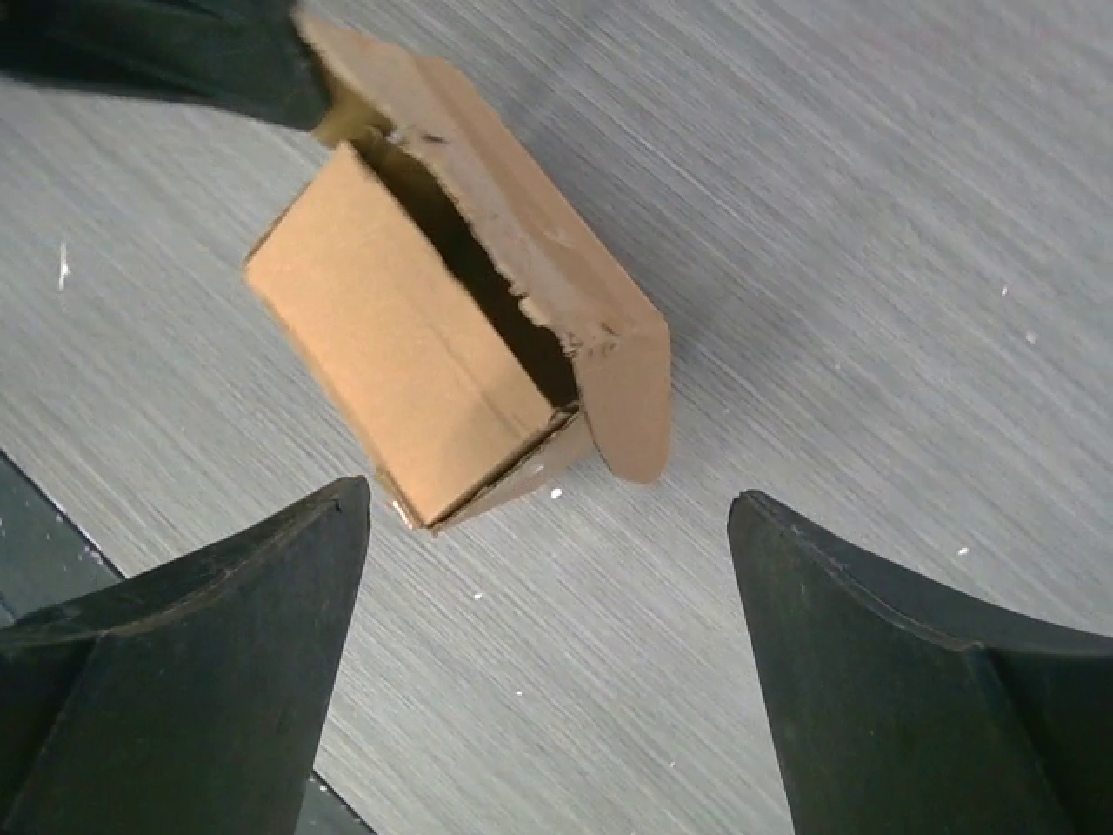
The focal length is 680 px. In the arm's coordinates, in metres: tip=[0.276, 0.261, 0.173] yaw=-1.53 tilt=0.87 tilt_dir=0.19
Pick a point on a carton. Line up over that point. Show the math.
Carton: pixel (484, 347)
Going straight down, the gripper lands at: (614, 450)
Gap right in the image ≈ -0.026 m
Gap up in the image ≈ 0.037 m
Image right, in the arm's axes = (cos(yaw), sin(yaw)) = (cos(-1.53), sin(-1.53)) = (0.041, -0.999)
Image up, in the arm's axes = (-sin(yaw), cos(yaw)) = (0.999, 0.041)
Move = gap right × image right + gap up × image up = -0.026 × (0.041, -0.999) + 0.037 × (0.999, 0.041) = (0.036, 0.027) m
Goal = tip + move = (0.276, 0.261) + (0.036, 0.027) = (0.312, 0.288) m
Length of the move = √(0.036² + 0.027²) = 0.045 m
Lined up before moving (within 0.02 m)? 0.045 ≥ 0.02, so no
